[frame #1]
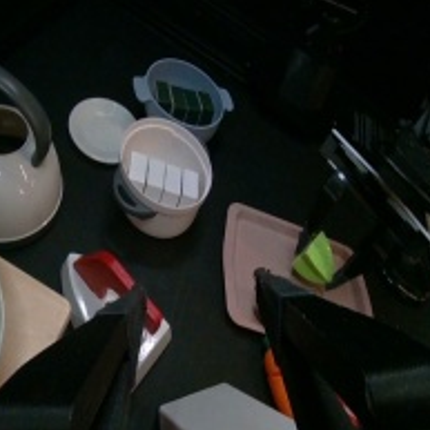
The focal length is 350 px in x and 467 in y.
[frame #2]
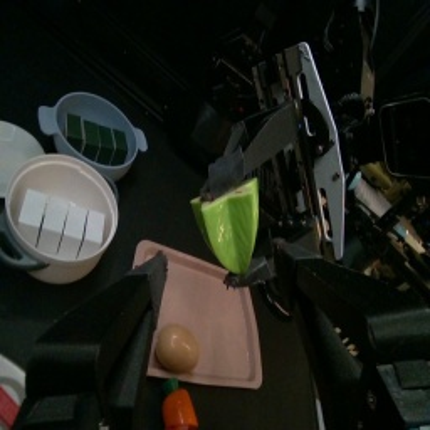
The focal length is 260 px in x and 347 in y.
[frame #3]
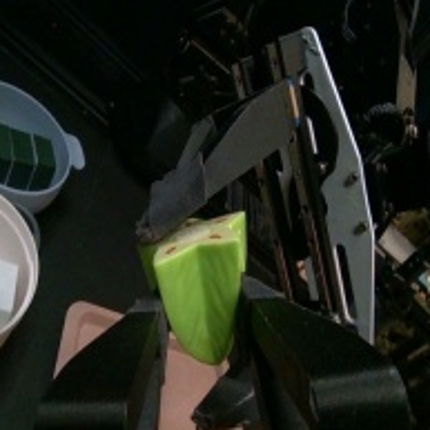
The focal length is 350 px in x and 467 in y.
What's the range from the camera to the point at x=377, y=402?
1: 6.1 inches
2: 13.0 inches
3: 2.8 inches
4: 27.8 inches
3
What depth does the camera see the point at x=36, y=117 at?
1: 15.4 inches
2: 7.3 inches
1
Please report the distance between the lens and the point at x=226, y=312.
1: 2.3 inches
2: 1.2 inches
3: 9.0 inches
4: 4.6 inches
4
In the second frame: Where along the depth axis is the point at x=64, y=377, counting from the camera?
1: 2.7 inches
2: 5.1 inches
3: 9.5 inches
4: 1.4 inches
1
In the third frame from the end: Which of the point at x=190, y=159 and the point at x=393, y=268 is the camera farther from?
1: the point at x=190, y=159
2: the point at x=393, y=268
2
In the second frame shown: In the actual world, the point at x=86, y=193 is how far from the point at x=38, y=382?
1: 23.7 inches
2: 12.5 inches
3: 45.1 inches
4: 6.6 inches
2
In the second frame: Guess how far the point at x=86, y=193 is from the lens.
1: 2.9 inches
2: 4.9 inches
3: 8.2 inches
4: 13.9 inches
4
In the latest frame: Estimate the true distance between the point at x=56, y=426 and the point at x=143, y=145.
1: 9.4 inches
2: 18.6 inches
2
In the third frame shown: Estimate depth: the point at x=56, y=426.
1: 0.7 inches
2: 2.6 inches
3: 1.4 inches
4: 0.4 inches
2
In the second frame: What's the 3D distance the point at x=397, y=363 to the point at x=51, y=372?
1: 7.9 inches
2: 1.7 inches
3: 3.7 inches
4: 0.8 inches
3
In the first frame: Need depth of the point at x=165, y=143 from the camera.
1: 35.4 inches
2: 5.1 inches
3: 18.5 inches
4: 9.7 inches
3
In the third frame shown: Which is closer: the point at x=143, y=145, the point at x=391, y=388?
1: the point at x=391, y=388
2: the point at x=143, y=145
1
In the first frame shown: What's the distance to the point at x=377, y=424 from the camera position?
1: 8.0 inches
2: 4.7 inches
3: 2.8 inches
3
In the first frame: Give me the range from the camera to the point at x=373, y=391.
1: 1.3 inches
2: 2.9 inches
2
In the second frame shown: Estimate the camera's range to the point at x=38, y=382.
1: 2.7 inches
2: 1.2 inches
1
